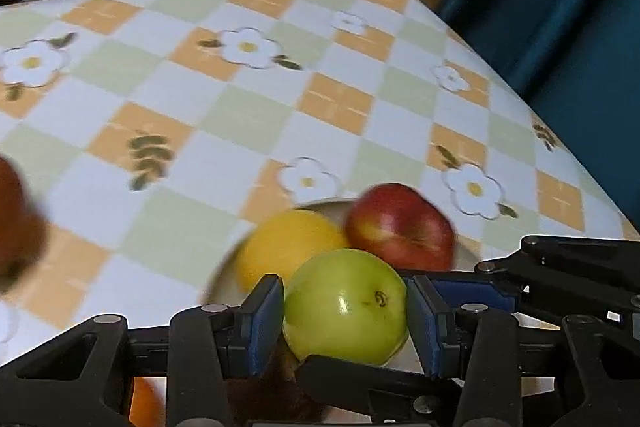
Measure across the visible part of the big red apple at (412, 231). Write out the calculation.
Physical size ≈ 6.0 cm
Edges: (353, 203), (453, 252)
Size in the image = √((453 − 353)² + (252 − 203)²) = 111 px
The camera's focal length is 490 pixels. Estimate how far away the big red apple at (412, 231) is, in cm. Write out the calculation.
Distance from the camera = focal length × physical size ÷ size in the image = 490 × 6.0 ÷ 111 = 26.5 cm
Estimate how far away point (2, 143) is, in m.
0.25
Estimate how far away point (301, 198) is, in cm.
31.0
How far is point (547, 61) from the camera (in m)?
0.57
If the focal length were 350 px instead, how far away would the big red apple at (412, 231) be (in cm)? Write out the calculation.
Distance from the camera = focal length × physical size ÷ size in the image = 350 × 6.0 ÷ 111 = 18.9 cm
